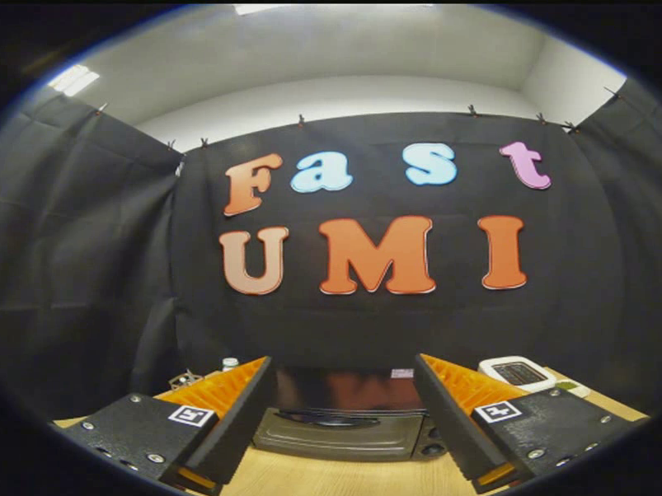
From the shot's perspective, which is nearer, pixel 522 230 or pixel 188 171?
pixel 522 230

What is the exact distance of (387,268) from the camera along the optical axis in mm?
696

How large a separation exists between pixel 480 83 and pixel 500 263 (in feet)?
5.71

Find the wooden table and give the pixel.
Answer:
(337, 483)

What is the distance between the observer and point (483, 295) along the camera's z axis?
62.2 centimetres

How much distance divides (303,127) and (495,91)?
160.0 centimetres

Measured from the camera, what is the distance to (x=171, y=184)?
3.109 feet

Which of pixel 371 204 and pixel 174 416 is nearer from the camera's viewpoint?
pixel 174 416

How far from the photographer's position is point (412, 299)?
2.195ft

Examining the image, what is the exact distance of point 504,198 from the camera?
642 millimetres

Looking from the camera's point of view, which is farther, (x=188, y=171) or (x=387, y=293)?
(x=188, y=171)

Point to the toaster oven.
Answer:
[345, 421]

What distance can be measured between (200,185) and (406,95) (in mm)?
1377

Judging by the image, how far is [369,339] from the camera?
0.68 m

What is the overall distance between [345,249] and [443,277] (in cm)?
28.4

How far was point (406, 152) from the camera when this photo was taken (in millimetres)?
732

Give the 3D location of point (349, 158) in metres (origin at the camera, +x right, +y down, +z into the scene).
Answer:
(0.055, -0.317, 0.776)

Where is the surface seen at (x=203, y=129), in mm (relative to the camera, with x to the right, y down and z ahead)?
(-932, -992, 1575)

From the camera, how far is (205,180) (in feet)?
3.02
